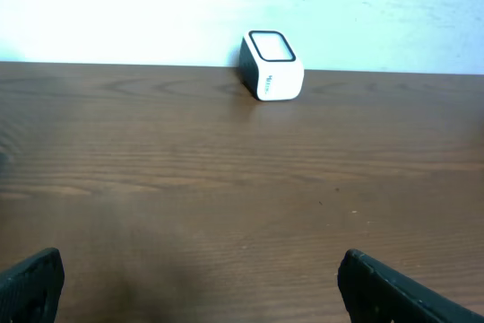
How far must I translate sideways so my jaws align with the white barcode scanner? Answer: Right: 0.120 m
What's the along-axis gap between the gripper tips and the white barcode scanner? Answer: About 0.428 m
